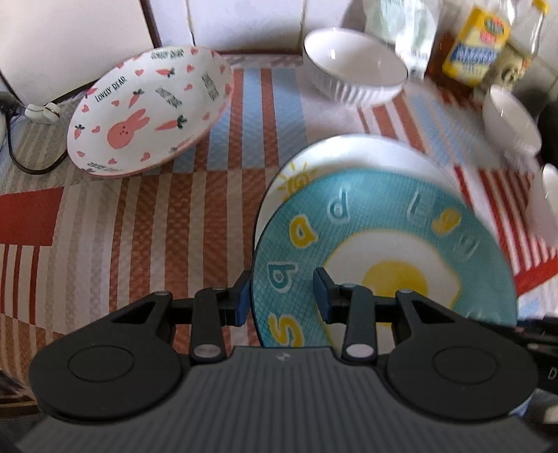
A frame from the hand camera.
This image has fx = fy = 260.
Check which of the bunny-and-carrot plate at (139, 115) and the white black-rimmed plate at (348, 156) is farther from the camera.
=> My answer is the bunny-and-carrot plate.
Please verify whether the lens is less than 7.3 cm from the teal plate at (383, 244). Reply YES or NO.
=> NO
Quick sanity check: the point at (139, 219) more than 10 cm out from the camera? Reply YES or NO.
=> YES
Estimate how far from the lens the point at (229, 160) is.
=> Approximately 23.4 cm.
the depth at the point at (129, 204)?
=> About 21.2 cm.
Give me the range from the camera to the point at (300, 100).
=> It's about 26.9 cm away.
